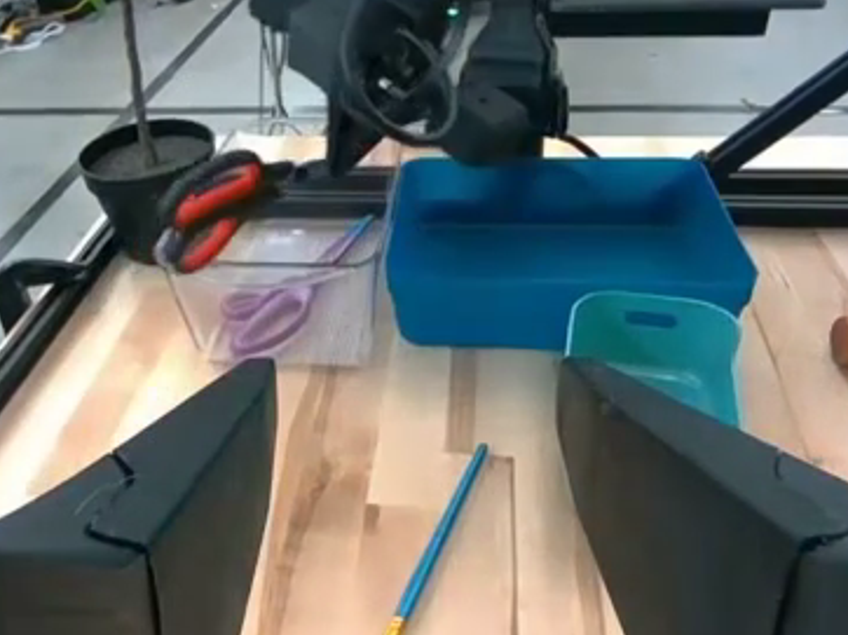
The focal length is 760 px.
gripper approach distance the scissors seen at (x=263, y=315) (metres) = 0.389
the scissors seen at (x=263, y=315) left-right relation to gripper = left
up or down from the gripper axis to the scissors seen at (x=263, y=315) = down
